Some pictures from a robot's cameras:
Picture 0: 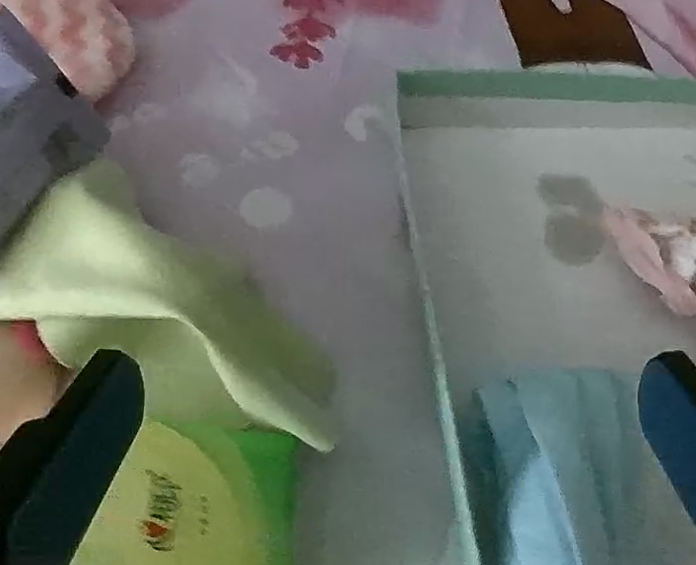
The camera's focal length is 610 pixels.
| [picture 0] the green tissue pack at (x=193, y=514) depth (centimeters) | 14.2 |
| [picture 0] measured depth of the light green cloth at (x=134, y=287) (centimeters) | 13.9 |
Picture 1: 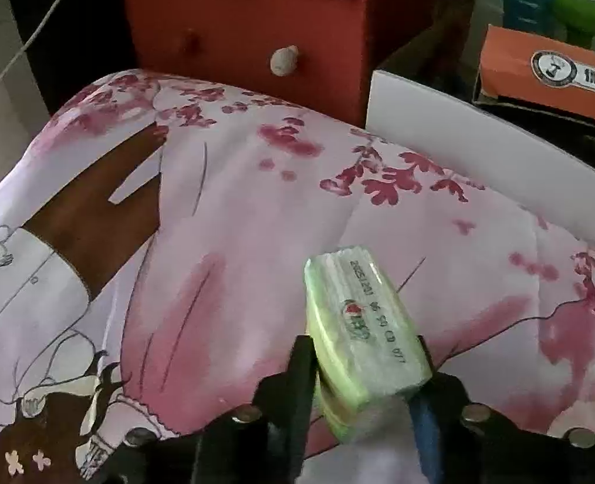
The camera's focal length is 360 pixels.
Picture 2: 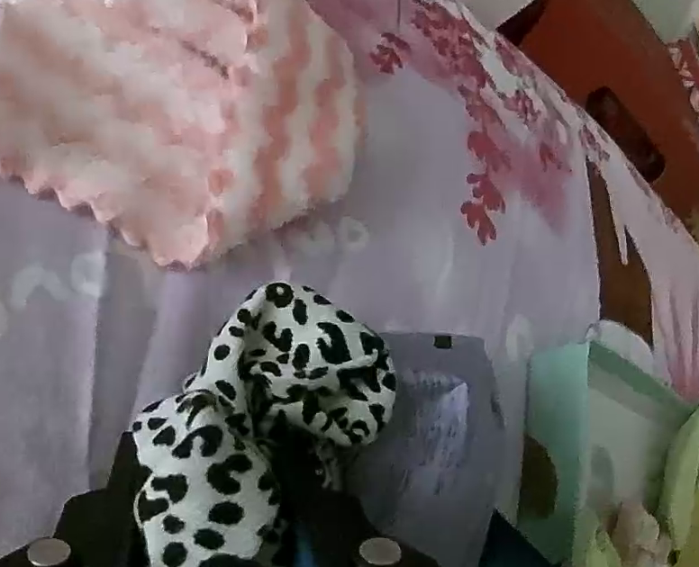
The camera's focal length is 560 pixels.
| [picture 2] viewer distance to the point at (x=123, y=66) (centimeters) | 13.1 |
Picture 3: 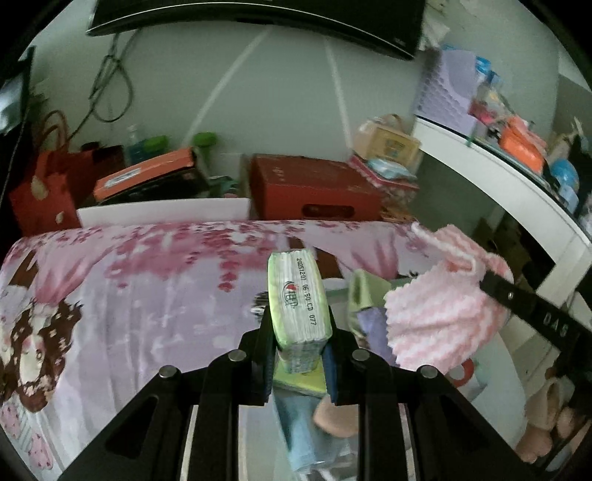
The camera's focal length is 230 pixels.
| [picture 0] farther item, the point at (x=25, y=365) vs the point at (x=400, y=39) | point at (x=400, y=39) |
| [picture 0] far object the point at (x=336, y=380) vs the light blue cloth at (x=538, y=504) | point at (x=336, y=380) |
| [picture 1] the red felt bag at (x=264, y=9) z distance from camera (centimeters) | 24.3 |
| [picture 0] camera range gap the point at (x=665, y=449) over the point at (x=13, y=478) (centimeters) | 2.2 |
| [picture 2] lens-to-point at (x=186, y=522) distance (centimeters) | 7.7 |
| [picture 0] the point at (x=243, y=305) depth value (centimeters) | 16.7 |
